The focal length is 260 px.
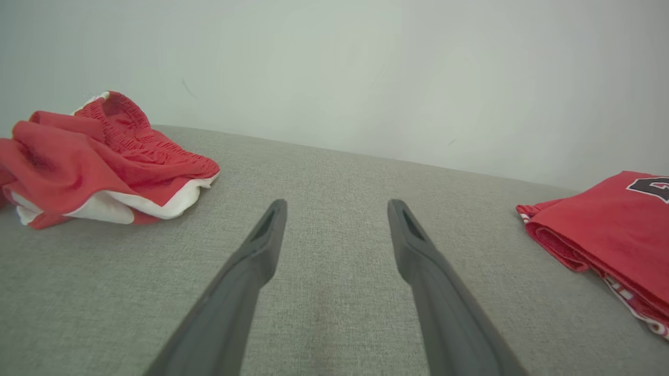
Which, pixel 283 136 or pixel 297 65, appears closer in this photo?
pixel 297 65

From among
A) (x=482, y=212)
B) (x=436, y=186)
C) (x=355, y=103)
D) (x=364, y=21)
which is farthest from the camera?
(x=355, y=103)

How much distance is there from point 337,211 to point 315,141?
1.049ft

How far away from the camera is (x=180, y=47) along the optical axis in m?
0.444

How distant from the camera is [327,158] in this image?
355 millimetres

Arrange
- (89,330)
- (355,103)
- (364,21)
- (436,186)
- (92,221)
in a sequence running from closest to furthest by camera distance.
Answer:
1. (89,330)
2. (92,221)
3. (436,186)
4. (364,21)
5. (355,103)

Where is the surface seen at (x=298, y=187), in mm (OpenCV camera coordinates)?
(-37, 8, 272)

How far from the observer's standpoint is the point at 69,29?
16.44 inches

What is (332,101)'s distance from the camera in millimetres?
506

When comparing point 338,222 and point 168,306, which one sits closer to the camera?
point 168,306

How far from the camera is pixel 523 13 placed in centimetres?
44.2

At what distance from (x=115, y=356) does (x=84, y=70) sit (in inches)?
22.06

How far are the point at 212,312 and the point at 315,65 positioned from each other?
477mm

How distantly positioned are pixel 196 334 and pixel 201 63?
0.516 meters

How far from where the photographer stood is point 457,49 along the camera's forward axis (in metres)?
0.467

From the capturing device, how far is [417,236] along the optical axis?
3.26 inches

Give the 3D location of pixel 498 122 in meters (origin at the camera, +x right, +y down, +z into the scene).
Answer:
(0.356, -0.123, 0.546)

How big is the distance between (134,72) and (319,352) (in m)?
0.563

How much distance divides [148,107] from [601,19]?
34.76 inches

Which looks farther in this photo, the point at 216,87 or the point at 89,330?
the point at 216,87

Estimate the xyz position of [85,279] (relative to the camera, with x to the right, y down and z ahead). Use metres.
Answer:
(-0.156, 0.063, 0.155)

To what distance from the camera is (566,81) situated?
50.6 centimetres

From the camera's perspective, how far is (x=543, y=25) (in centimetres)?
45.3
